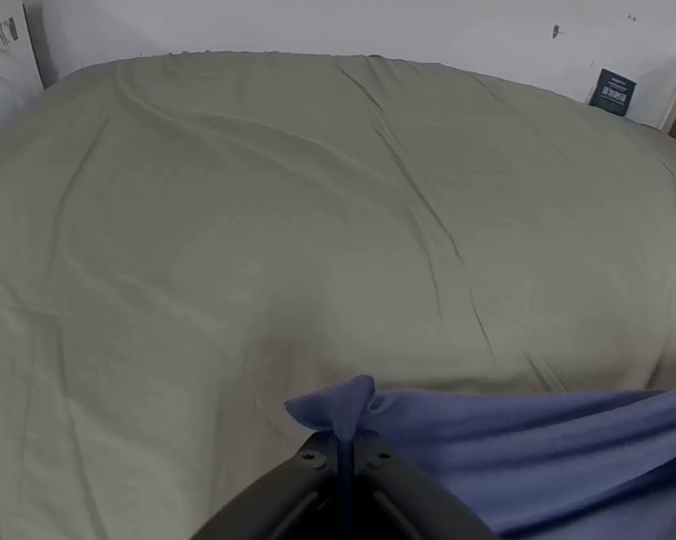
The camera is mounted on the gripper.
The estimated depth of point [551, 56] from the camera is 861mm.
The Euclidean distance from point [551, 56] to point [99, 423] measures 1326mm.
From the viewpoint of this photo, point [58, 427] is 199mm away.
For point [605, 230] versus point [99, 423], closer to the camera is point [99, 423].
